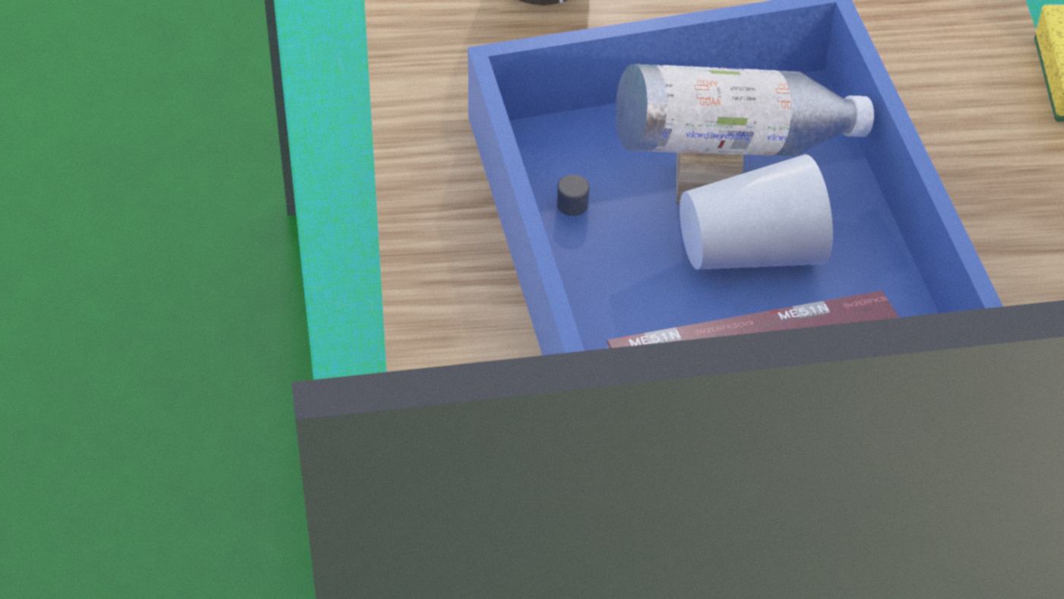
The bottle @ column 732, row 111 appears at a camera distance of 5.0 feet.
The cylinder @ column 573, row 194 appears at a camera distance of 5.1 feet.
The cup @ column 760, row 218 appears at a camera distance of 4.9 feet.
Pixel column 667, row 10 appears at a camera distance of 5.7 feet.
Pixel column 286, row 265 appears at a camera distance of 8.4 feet.
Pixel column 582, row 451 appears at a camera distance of 3.1 feet.
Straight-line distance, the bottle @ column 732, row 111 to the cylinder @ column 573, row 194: 0.4 feet.
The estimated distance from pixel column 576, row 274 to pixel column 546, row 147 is 0.4 feet.
